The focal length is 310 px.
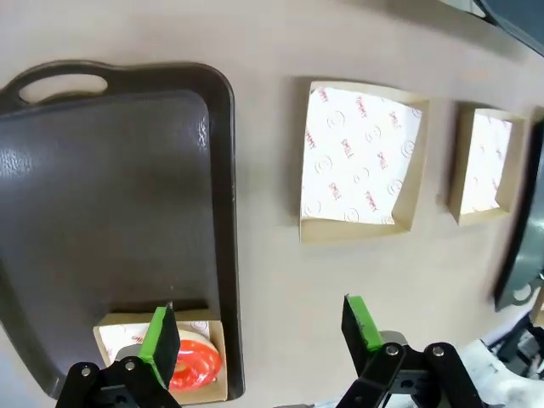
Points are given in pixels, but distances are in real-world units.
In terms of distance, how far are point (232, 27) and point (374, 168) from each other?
196mm

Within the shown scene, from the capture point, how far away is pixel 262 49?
0.24 metres

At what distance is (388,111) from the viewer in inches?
11.25

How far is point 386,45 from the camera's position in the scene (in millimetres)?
265

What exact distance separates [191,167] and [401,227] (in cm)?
22.7

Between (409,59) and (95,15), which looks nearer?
(95,15)

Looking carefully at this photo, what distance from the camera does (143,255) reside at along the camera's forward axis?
27.6cm

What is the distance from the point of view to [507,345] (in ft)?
5.08

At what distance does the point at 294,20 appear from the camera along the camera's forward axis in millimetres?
239

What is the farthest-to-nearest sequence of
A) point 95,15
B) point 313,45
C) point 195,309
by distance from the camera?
1. point 195,309
2. point 313,45
3. point 95,15

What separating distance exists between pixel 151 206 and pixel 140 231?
2.7 cm

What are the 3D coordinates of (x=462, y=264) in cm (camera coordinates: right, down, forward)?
(30.9, 8.6, 41.4)

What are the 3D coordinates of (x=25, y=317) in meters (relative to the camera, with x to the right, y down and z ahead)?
(-0.281, 0.125, 0.266)

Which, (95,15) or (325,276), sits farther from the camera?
(325,276)

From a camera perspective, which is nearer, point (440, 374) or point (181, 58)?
point (440, 374)

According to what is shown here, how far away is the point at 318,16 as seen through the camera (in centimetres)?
24.1

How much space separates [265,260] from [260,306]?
6.0cm

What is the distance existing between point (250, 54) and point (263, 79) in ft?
0.08

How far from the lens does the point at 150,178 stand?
0.830 feet

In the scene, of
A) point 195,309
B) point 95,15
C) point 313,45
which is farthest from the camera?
point 195,309

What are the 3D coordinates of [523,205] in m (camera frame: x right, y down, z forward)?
(0.443, -0.008, 0.401)

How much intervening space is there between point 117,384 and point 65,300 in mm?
257

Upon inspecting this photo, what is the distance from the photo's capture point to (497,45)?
29.2cm
